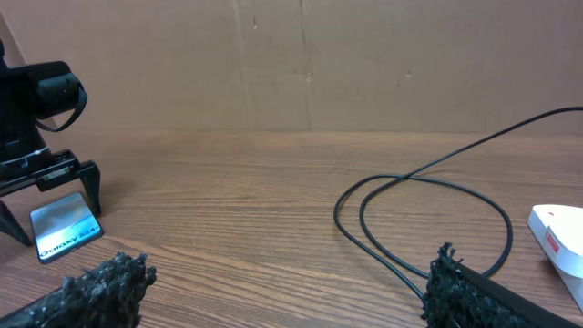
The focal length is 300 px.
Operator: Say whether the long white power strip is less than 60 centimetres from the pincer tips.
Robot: Yes
